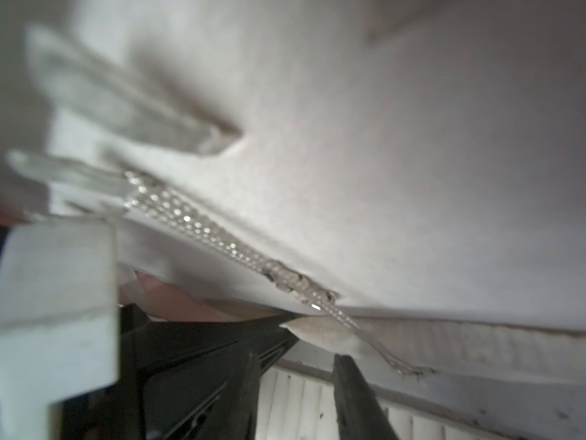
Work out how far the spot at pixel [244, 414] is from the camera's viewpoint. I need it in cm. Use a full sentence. The camera sees the spot at pixel [244, 414] at a depth of 7.1 cm.
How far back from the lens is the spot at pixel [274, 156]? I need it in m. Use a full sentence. The spot at pixel [274, 156] sits 0.043 m from the camera.
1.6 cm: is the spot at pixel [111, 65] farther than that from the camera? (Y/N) Y
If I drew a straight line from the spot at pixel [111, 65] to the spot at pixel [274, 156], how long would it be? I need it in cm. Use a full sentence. Going straight from the spot at pixel [111, 65] to the spot at pixel [274, 156] covers 2.9 cm.
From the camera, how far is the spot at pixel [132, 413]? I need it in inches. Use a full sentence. The spot at pixel [132, 413] sits 3.9 in from the camera.
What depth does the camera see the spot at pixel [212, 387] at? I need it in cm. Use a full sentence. Along the camera's viewing axis, the spot at pixel [212, 387] is 12.2 cm out.
